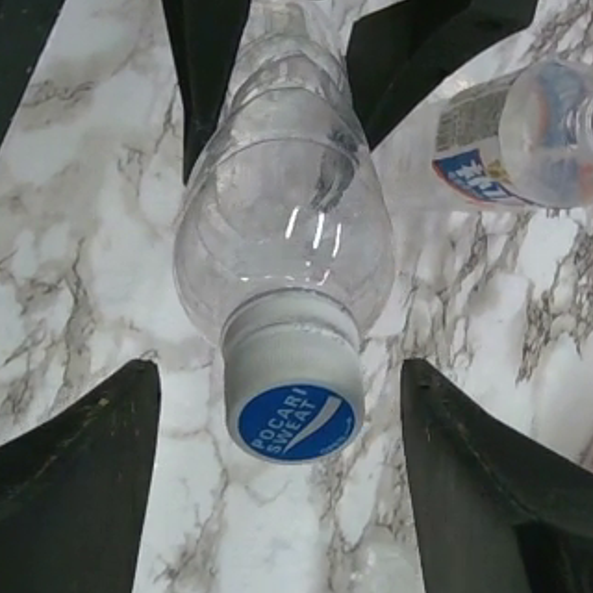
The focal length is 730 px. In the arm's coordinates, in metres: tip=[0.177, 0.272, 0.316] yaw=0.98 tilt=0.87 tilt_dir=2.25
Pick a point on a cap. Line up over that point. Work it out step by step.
Cap: pixel (291, 341)
Going straight down, the gripper lands at: (277, 378)
Offset right in the picture ≈ 0.002 m
Offset up in the picture ≈ 0.007 m
Picture right, in the arm's axes = (cos(yaw), sin(yaw)) = (cos(0.98), sin(0.98)) = (0.557, 0.830)
Picture up, in the arm's axes = (-sin(yaw), cos(yaw)) = (-0.830, 0.557)
Move = offset right × picture right + offset up × picture up = 0.002 × (0.557, 0.830) + 0.007 × (-0.830, 0.557) = (-0.005, 0.006) m
Target = tip + move = (0.177, 0.272) + (-0.005, 0.006) = (0.172, 0.278) m
Length of the move = √((-0.005)² + 0.006²) = 0.008 m
Lined up before moving (within 0.02 m)? 0.008 < 0.02, so yes
